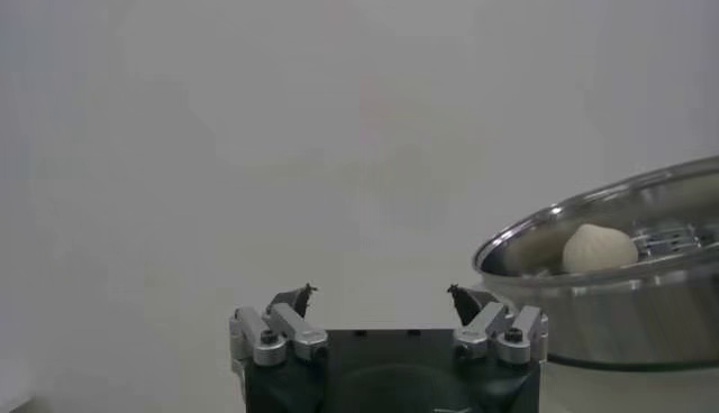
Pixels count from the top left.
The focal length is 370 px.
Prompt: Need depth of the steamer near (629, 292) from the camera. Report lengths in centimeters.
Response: 25.3

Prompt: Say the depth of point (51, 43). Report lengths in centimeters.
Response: 55.8

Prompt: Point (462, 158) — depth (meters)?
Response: 0.641

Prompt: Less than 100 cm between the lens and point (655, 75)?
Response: Yep.

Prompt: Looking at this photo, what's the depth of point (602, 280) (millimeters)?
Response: 259

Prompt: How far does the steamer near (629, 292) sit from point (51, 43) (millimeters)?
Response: 789

